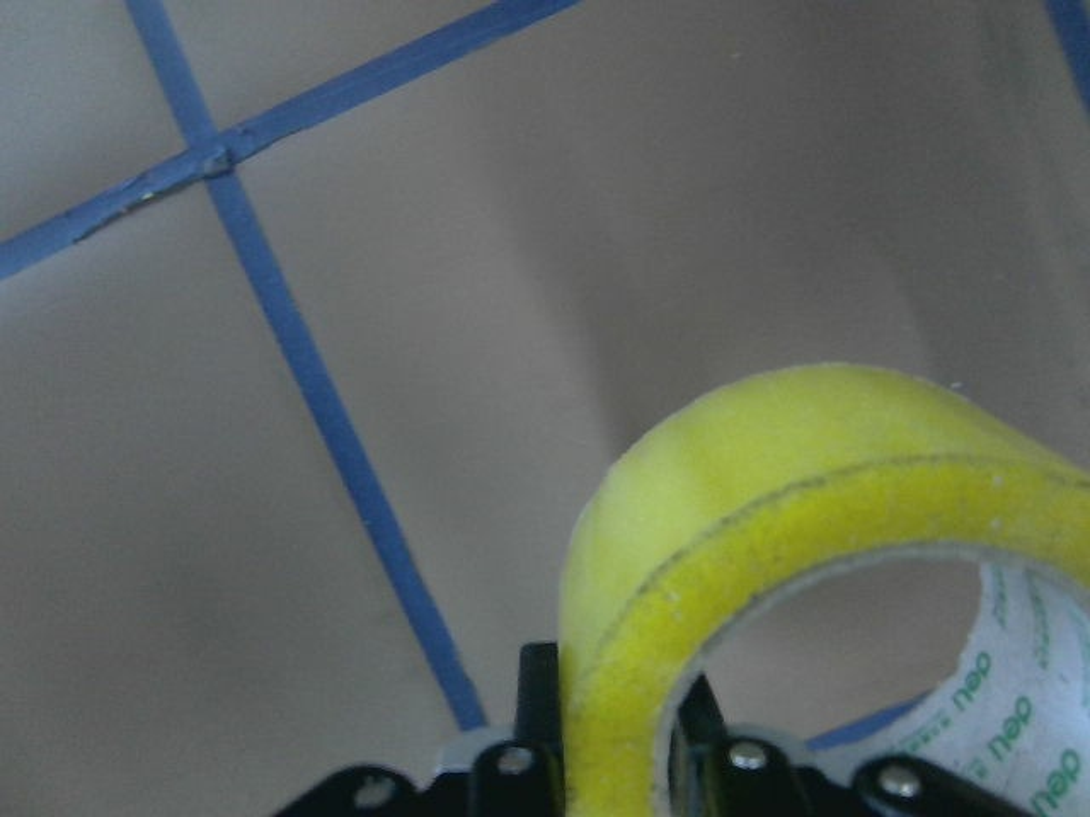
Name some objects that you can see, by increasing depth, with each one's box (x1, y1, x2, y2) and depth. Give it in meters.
blue tape strip: [0, 0, 577, 281], 0.224 m
blue tape strip: [128, 0, 485, 728], 0.225 m
blue tape strip: [807, 694, 926, 751], 0.232 m

